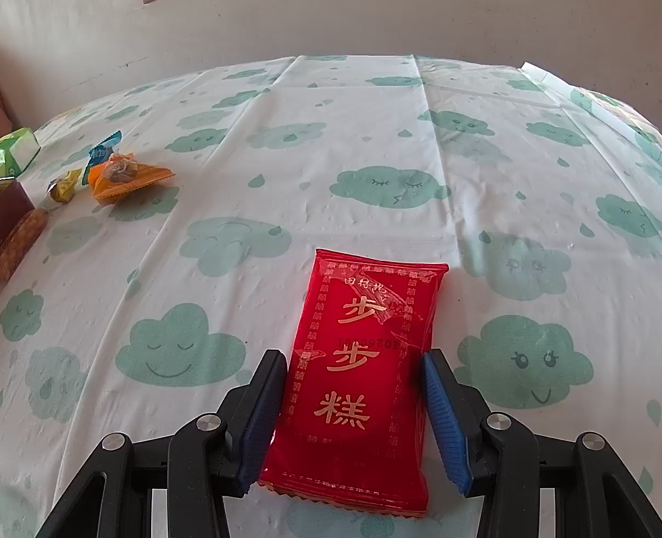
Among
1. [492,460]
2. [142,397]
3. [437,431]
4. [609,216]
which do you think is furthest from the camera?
[609,216]

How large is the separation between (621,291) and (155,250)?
27.6 cm

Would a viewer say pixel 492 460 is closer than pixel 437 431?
Yes

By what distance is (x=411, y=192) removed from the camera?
0.198 metres

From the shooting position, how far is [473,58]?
879mm

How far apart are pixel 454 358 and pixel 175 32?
4.694ft

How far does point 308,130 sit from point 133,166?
0.145m

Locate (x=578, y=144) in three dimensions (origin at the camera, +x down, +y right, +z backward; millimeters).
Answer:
(-120, 233, -238)

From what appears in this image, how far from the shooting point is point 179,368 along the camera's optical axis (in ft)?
0.443

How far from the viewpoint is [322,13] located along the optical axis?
0.869 m

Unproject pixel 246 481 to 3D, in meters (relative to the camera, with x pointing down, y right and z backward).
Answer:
(0.051, -0.021, -0.067)

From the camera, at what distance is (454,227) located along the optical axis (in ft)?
0.576

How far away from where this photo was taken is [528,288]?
14.4 centimetres

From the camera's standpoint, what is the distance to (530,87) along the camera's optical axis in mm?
338

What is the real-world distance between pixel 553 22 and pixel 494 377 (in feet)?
3.982

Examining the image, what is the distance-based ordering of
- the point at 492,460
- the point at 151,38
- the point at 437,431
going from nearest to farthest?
1. the point at 492,460
2. the point at 437,431
3. the point at 151,38

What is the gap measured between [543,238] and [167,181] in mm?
268

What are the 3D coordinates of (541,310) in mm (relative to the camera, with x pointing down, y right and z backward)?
(20, 99, -136)

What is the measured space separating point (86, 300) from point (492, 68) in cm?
54.8

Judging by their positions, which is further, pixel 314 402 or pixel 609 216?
pixel 609 216

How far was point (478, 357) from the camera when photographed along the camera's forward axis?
0.126 meters

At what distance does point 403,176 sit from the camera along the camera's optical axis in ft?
0.688

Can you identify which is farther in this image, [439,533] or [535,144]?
[535,144]
